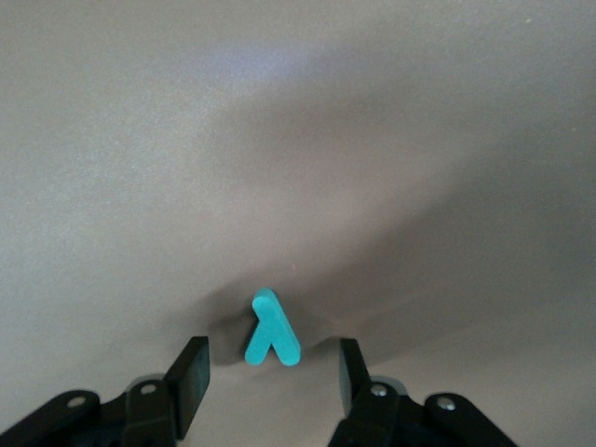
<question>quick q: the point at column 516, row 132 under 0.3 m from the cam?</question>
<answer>yes</answer>
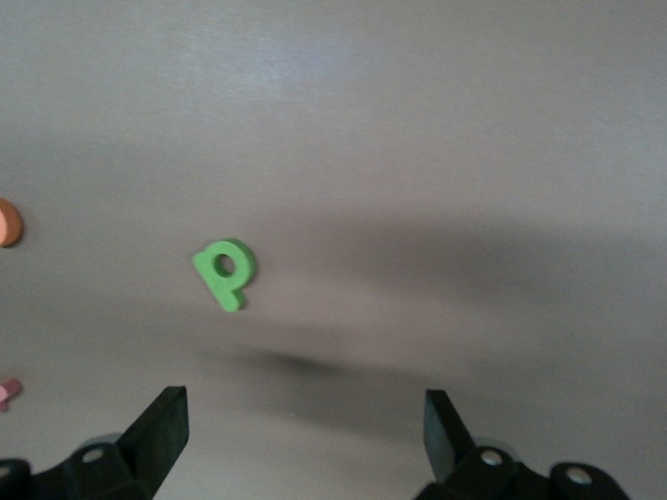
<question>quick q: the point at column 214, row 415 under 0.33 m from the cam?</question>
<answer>yes</answer>
